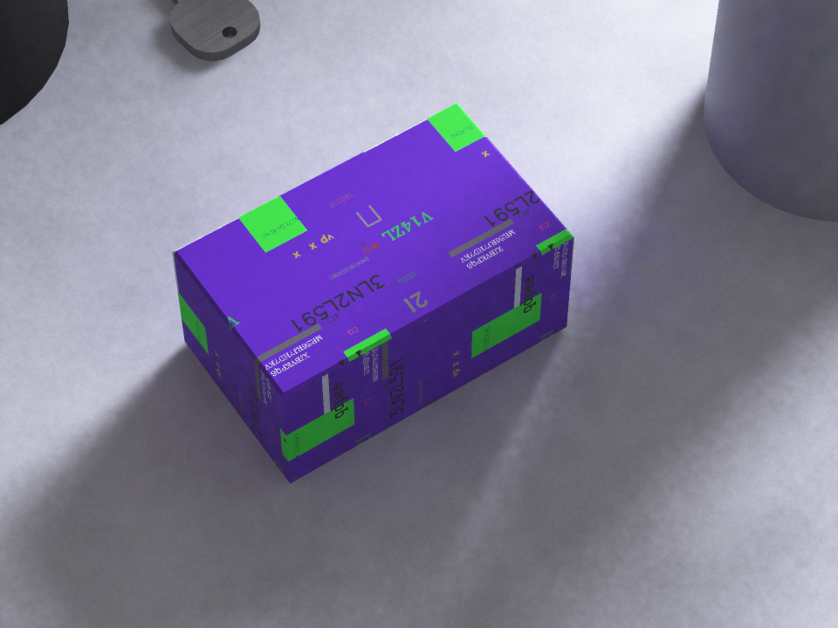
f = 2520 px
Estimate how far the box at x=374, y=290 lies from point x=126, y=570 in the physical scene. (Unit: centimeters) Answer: 8.7
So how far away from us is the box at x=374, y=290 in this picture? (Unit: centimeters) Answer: 58.1
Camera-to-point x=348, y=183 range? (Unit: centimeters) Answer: 59.9
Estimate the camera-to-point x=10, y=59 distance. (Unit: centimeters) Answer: 64.5
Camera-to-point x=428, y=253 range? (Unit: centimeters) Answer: 58.7
